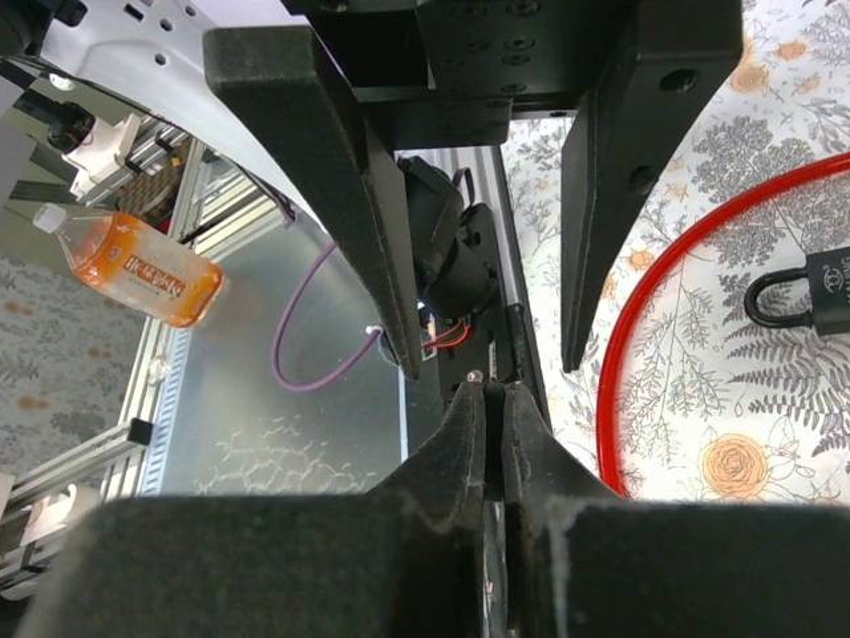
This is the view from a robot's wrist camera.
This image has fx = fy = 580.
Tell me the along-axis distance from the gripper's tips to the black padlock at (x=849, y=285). 0.156 metres
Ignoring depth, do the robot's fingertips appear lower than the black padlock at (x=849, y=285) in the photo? Yes
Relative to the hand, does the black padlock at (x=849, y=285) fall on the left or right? Right
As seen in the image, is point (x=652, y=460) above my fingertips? No
